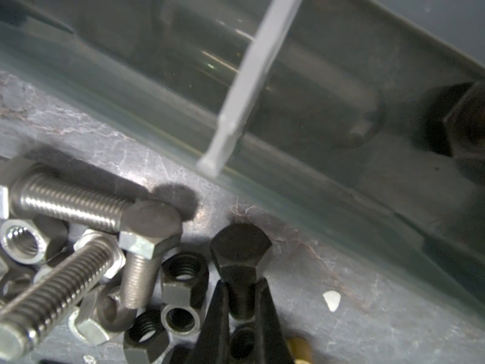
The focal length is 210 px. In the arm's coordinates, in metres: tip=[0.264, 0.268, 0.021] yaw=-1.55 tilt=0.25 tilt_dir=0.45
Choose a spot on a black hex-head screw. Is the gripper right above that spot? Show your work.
Black hex-head screw: at (239, 252)
Where the gripper would land: (238, 293)
Error right in the image ≈ 0.001 m
Error up in the image ≈ 0.020 m
Image right, in the arm's axes = (cos(yaw), sin(yaw)) = (cos(-1.55), sin(-1.55)) = (0.021, -1.000)
Image up, in the arm's axes = (-sin(yaw), cos(yaw)) = (1.000, 0.021)
Move = error right · image right + error up · image up = 0.001 · (0.021, -1.000) + 0.020 · (1.000, 0.021) = (0.020, -0.001) m
Target = tip + move = (0.264, 0.268) + (0.020, -0.001) = (0.284, 0.267) m
Length of the move = √(0.020² + (-0.001)²) = 0.02002 m
Lined up (within 0.02 m)? 0.02002 ≥ 0.02, so no
